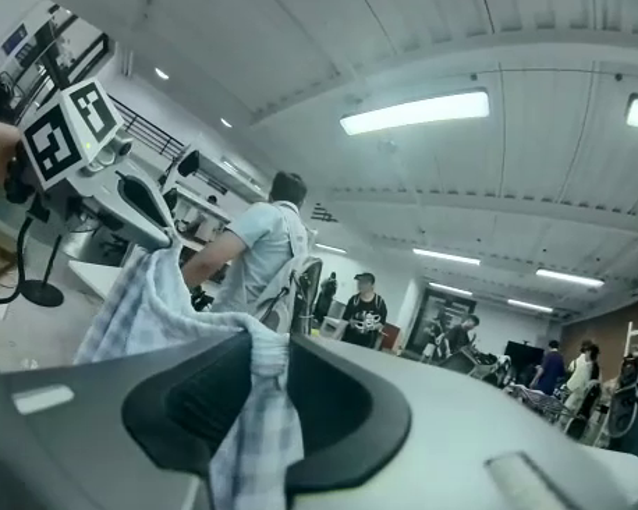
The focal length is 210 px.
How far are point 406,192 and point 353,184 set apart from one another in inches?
34.34

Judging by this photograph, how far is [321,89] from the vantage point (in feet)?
5.52

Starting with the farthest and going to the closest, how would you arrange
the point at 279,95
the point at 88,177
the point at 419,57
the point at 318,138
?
the point at 318,138, the point at 279,95, the point at 419,57, the point at 88,177

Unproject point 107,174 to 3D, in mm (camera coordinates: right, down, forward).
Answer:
(-229, -84, 148)

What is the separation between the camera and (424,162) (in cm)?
229.7

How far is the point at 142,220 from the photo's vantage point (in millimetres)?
184

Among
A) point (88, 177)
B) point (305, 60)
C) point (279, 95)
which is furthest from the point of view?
point (279, 95)

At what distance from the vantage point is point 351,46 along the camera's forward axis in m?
1.21

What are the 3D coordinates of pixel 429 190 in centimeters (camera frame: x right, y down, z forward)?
(158.4, -86.6, 279.2)

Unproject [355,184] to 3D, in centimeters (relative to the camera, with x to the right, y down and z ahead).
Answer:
(64.0, -115.9, 341.4)

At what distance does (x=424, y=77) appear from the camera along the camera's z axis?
4.183ft

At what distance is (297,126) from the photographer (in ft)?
7.82

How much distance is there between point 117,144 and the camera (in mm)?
142

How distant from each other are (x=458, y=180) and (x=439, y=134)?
0.80 meters

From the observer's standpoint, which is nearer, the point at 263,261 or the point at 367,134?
the point at 263,261

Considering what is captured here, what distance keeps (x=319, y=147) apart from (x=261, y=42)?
1540 mm

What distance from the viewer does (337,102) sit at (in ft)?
6.01

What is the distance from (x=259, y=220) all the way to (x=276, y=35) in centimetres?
185.1

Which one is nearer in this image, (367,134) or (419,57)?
(419,57)

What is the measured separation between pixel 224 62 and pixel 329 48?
1.28 meters

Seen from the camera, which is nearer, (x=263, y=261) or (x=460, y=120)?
(x=263, y=261)

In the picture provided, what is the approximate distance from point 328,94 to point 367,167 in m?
1.34

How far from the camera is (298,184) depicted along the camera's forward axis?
3.269 feet
